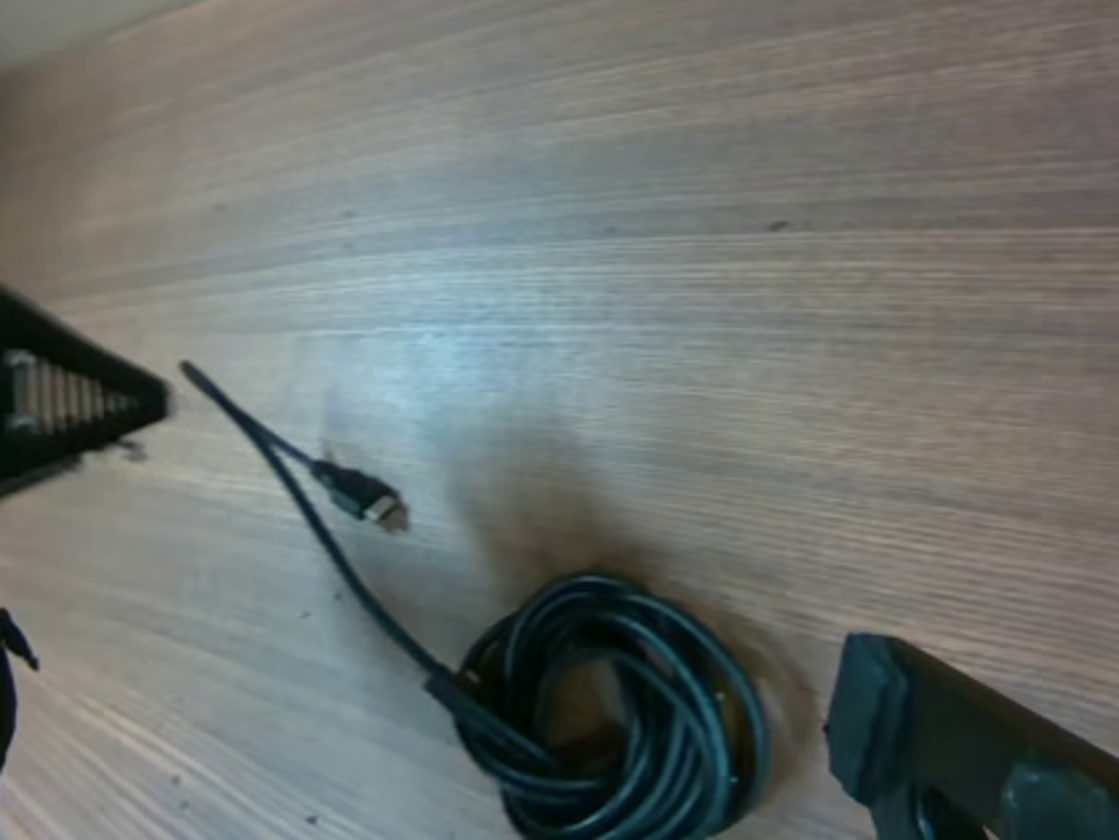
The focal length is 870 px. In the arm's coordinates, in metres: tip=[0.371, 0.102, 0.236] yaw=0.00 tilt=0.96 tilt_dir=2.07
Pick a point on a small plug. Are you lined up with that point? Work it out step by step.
Small plug: pixel (366, 497)
Spot straight below the gripper: (856, 690)
Error right in the image ≈ -0.215 m
Error up in the image ≈ 0.091 m
Image right, in the arm's axes = (cos(yaw), sin(yaw)) = (cos(0.00), sin(0.00)) = (1.000, 0.000)
Image up, in the arm's axes = (-sin(yaw), cos(yaw)) = (0.000, 1.000)
Move = error right · image right + error up · image up = -0.215 · (1.000, 0.000) + 0.091 · (0.000, 1.000) = (-0.215, 0.091) m
Goal = tip + move = (0.371, 0.102) + (-0.215, 0.091) = (0.156, 0.193) m
Length of the move = √((-0.215)² + 0.091²) = 0.233 m
Lined up (within 0.02 m)? 0.233 ≥ 0.02, so no
